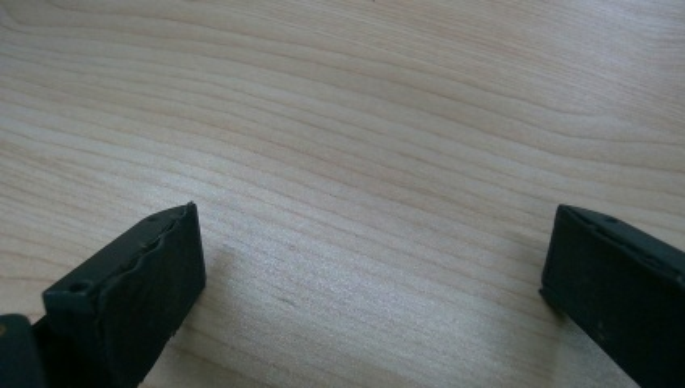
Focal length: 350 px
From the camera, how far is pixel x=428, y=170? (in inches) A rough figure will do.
4 inches

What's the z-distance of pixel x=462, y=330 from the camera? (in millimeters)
93 millimeters

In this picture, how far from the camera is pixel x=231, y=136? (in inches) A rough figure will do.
5 inches

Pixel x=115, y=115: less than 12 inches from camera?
yes

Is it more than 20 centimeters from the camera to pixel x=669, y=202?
no

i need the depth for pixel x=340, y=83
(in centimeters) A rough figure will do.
13 centimeters

